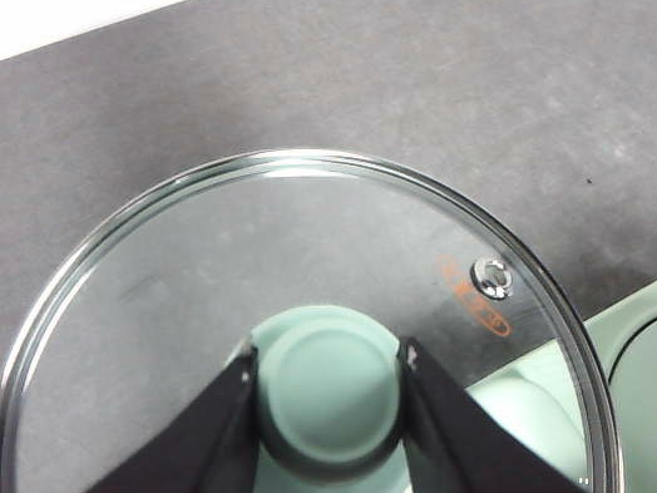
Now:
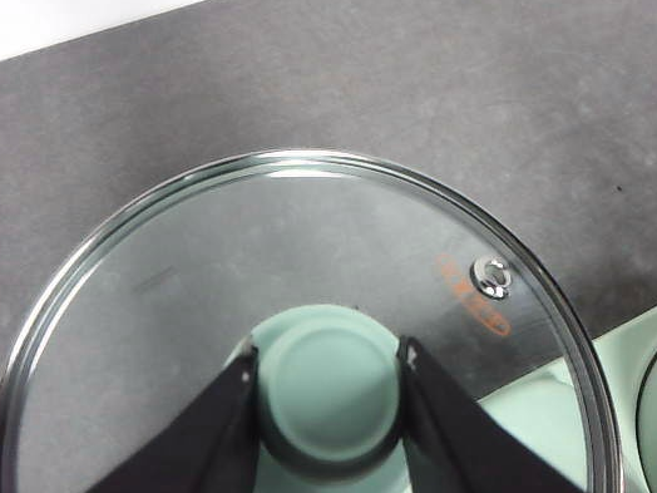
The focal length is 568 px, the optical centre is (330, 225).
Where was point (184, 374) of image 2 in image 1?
[155, 383]
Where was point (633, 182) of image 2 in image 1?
[603, 174]
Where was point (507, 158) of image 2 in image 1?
[476, 154]
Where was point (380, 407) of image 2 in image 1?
moved
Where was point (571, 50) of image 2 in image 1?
[539, 44]
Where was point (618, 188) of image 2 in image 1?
[588, 181]
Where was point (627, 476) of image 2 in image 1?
hidden
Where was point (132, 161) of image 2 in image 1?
[98, 169]
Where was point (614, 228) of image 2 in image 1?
[585, 221]
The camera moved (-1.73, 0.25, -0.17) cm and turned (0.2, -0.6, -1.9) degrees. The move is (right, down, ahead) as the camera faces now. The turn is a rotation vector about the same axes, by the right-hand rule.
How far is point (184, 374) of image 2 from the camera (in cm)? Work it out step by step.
Match in image 1: (155, 383)
Lens distortion: small
With the camera's turn undone = (155, 383) rotated by (-0.2, 0.6, 1.9) degrees = (156, 379)
Shift in x = 156 - 184 = -28 px
Pixels from centre = 156 - 330 = -174 px
Depth = (focal length * move right - pixels from centre * move ahead) / shift = (568 * (-1.73) - (-174) * (-0.17)) / (-28) = (-982.64 - 29.58) / (-28) = -1012.22 / (-28) = 36.2 cm
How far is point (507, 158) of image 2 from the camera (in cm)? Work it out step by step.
Match in image 1: (476, 154)
Lens distortion: small
With the camera's turn undone = (476, 154) rotated by (-0.2, 0.6, 1.9) degrees = (485, 161)
Shift in x = 485 - 507 = -22 px
Pixels from centre = 485 - 330 = 155 px
Depth = (focal length * move right - pixels from centre * move ahead) / shift = (568 * (-1.73) - 155 * (-0.17)) / (-22) = (-982.64 - (-26.35)) / (-22) = -956.29 / (-22) = 43.5 cm
